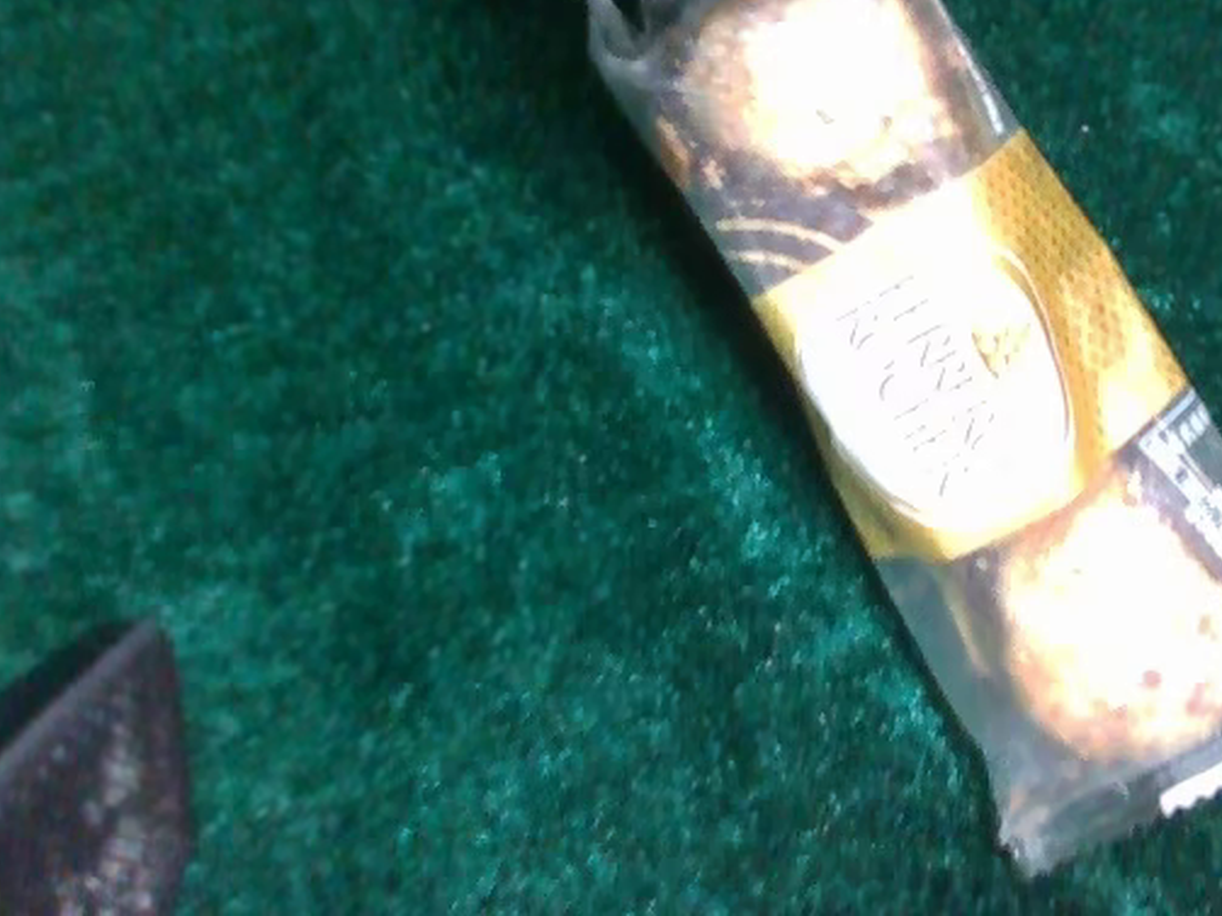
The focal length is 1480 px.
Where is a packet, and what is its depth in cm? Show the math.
Location: (1106, 606)
Edge pixels: (809, 422), (1117, 260)
Size in pixels = √((1117 - 809)² + (422 - 260)²) = 348 px
Physical size ≈ 4.8 cm
Distance = focal length · physical size / size in pixels = 1480 · 4.8 / 348 = 20.4 cm
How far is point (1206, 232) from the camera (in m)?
0.21
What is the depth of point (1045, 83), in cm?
21.4
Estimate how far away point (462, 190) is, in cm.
21.2
